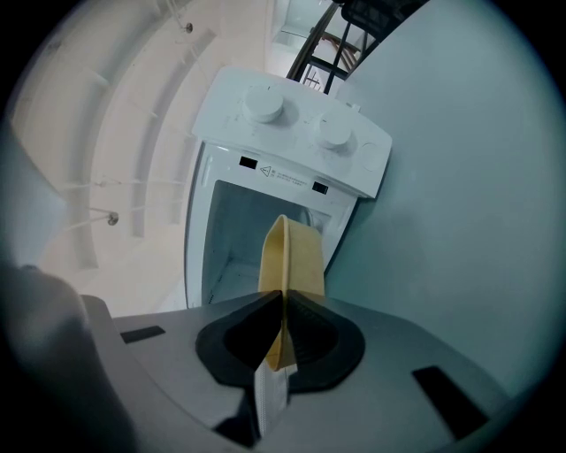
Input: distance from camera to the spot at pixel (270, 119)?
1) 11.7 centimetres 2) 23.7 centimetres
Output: 1
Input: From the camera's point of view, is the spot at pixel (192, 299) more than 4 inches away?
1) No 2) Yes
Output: 2
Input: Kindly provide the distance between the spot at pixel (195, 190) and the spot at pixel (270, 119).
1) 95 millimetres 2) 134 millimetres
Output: 2
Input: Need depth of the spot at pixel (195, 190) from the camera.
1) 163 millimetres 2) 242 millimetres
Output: 1
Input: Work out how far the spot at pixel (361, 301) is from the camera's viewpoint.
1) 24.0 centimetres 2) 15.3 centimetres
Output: 2
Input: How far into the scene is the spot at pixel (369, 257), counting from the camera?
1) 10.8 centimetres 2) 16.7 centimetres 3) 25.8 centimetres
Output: 2
